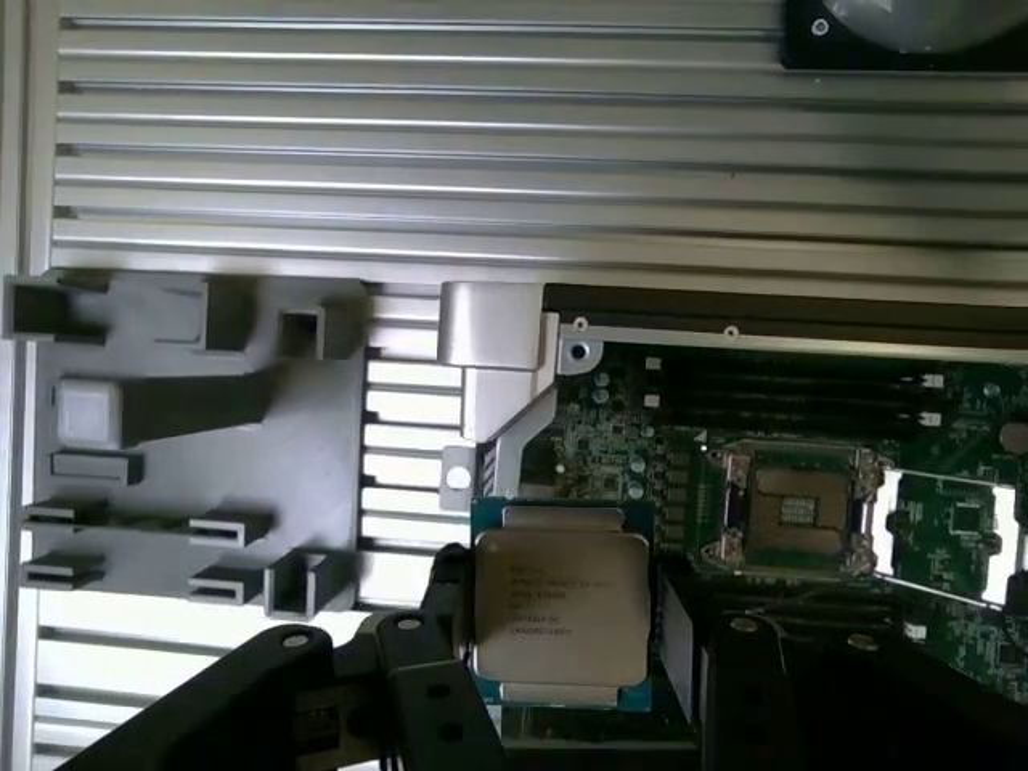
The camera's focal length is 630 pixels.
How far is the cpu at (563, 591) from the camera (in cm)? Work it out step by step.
Physical size: about 4.5 cm
Opposite edges: (562, 706), (564, 501)
Apparent size = sqrt((564 - 562)^2 + (706 - 501)^2) = 205 px
Depth = focal length * physical size / apparent size = 630 * 4.5 / 205 = 13.8 cm
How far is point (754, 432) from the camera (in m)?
0.35
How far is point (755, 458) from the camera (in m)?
0.35
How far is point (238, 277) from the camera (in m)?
0.39
